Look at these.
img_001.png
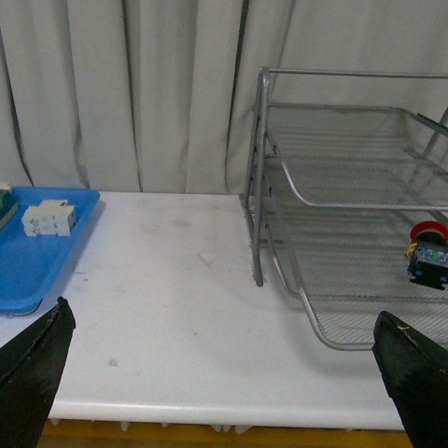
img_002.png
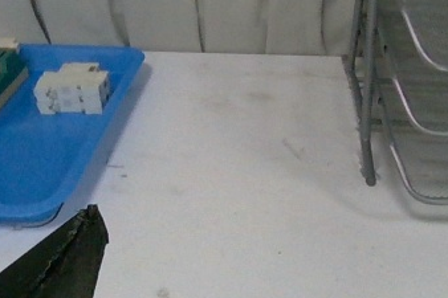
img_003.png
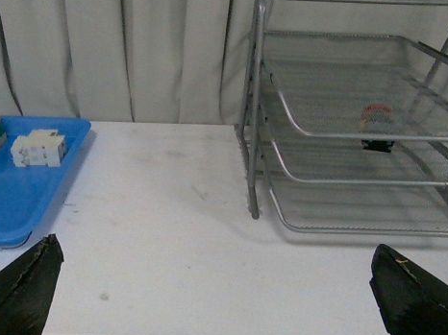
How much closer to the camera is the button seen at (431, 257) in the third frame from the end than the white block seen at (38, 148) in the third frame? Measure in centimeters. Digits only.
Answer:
23.1
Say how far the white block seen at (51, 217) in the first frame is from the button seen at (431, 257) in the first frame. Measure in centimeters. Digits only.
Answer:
51.9
